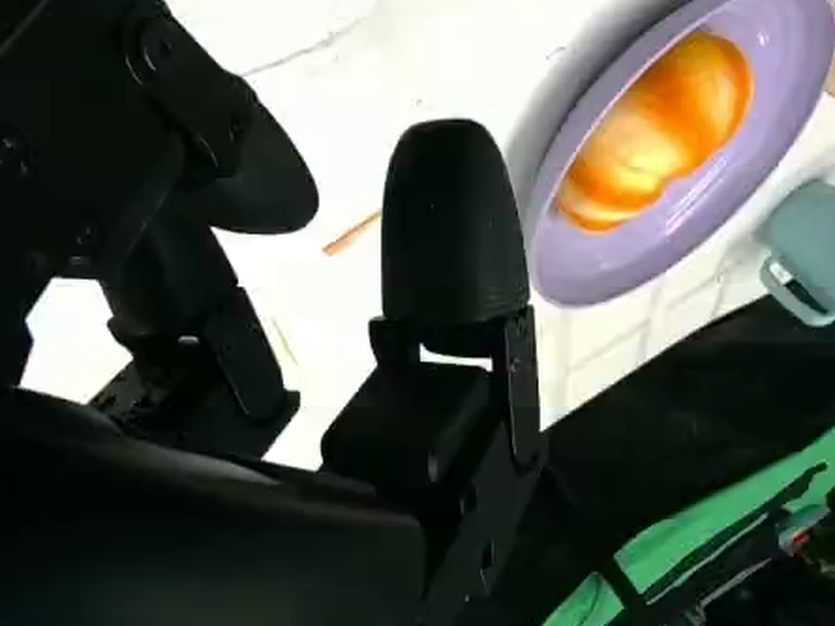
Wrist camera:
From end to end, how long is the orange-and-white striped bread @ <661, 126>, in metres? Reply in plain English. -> The object referred to as the orange-and-white striped bread @ <661, 126> is roughly 0.103 metres long.
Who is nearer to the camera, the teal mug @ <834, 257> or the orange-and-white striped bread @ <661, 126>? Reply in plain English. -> For the teal mug @ <834, 257> versus the orange-and-white striped bread @ <661, 126>, closer to the camera is the orange-and-white striped bread.
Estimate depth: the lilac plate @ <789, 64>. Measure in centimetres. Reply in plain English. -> The camera sees the lilac plate @ <789, 64> at a depth of 38.0 centimetres.
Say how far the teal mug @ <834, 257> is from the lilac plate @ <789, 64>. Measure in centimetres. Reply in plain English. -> The direct distance between the teal mug @ <834, 257> and the lilac plate @ <789, 64> works out to 19.2 centimetres.
